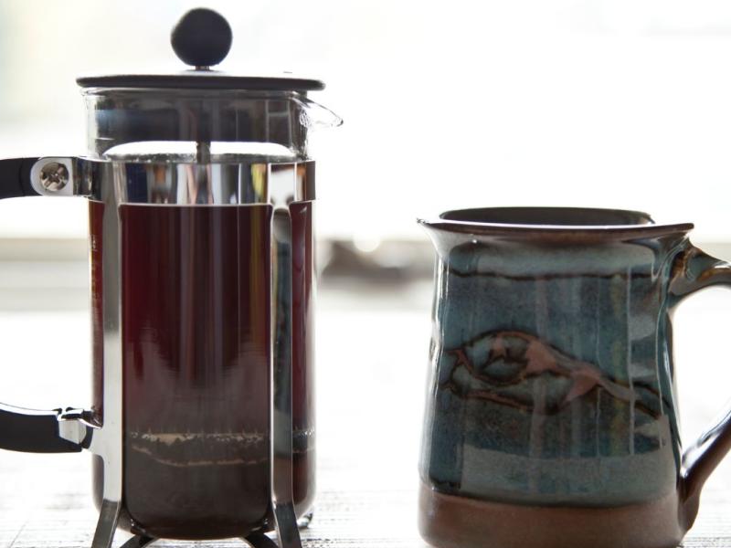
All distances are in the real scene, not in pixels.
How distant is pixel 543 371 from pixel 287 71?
0.16 metres

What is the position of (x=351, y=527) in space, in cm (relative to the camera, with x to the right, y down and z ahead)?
(-1, 12, 54)

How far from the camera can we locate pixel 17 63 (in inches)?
59.5

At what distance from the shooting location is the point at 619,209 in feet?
1.72

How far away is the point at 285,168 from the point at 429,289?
2.89 ft

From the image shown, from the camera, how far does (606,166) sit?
1510 mm

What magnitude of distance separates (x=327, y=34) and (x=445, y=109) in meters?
0.17

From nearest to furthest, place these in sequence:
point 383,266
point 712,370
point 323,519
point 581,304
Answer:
point 581,304 → point 323,519 → point 712,370 → point 383,266

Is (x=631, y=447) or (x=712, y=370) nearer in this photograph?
(x=631, y=447)

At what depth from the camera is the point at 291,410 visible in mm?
511

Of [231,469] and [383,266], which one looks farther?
[383,266]

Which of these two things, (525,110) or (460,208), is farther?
(525,110)

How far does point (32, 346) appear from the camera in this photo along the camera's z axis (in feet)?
3.34

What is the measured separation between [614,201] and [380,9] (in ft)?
1.26

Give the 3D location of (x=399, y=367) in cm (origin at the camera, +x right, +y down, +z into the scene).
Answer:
(3, 7, 94)

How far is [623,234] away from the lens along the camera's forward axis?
1.48 feet

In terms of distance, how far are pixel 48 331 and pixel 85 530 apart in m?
0.57

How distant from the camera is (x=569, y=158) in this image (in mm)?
1510

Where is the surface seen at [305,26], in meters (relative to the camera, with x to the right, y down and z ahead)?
(-0.07, -0.31, 1.48)

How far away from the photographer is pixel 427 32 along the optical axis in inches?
58.0

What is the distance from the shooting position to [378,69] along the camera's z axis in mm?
1484

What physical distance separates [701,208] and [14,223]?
874 mm

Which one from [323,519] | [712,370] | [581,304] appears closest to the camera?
[581,304]
